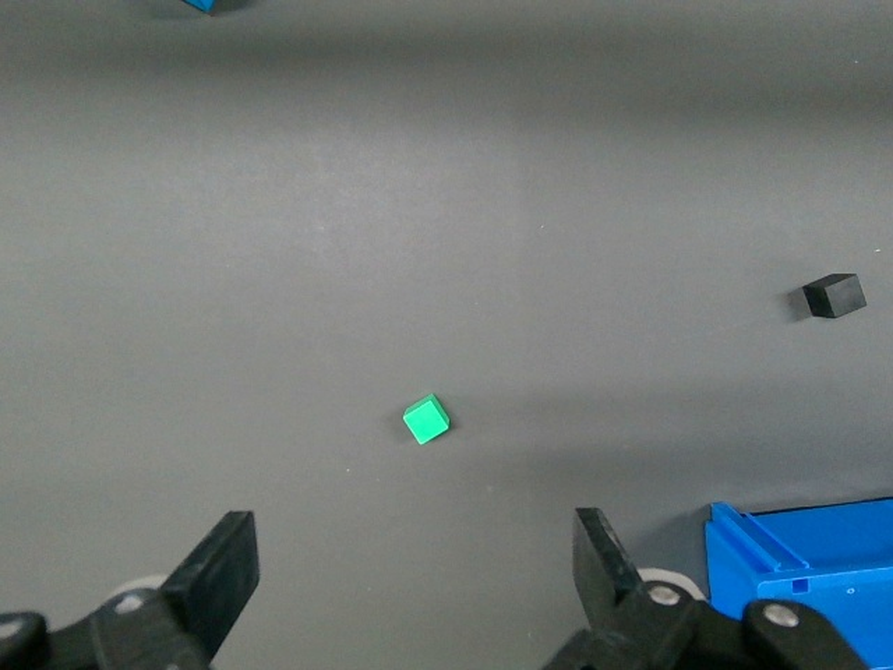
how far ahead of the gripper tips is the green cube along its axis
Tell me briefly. Around 40.1 cm forward.
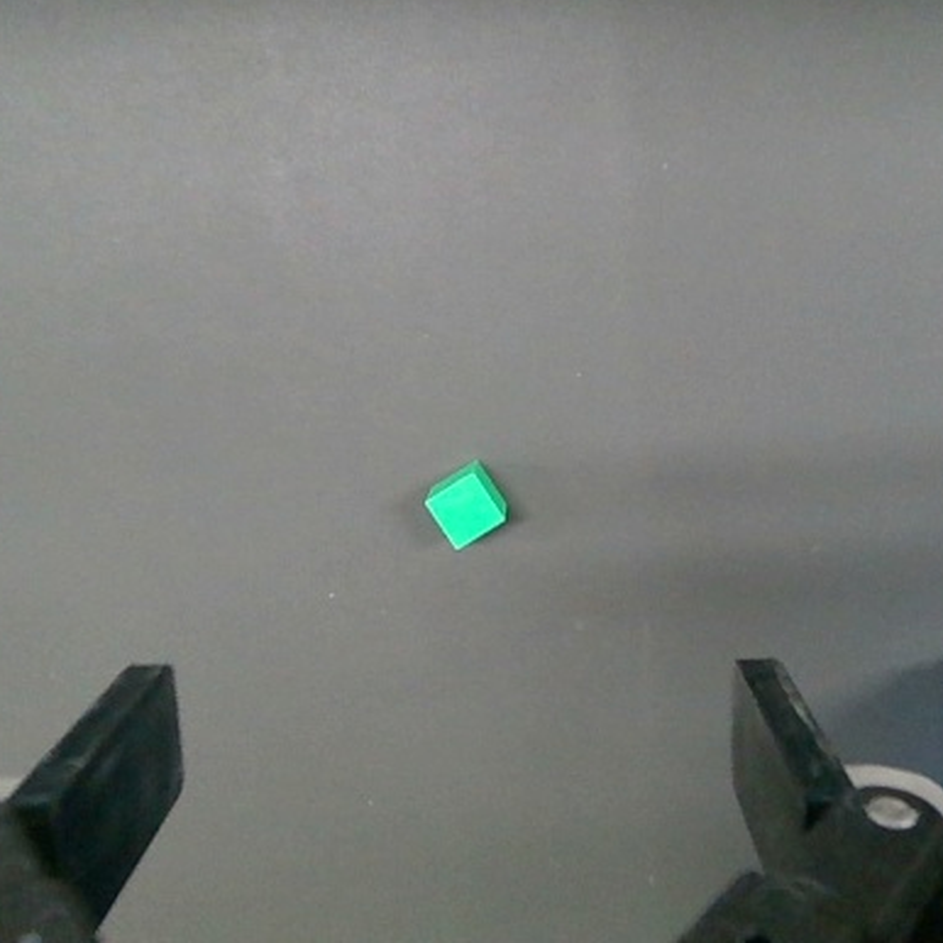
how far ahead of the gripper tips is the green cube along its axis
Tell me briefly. Around 40.2 cm forward.
